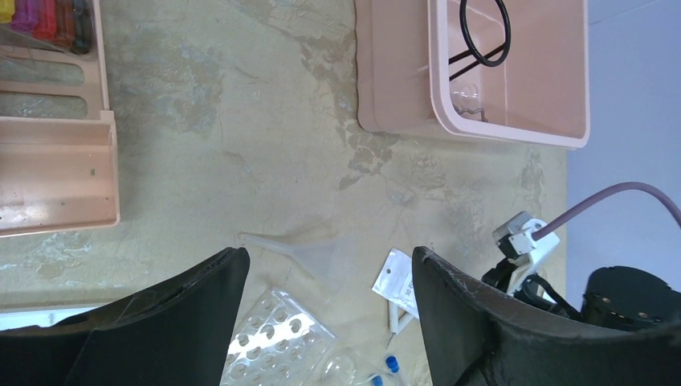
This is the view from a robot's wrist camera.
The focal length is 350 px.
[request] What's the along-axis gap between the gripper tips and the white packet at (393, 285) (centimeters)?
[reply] 12.4
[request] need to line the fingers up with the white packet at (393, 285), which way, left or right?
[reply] right
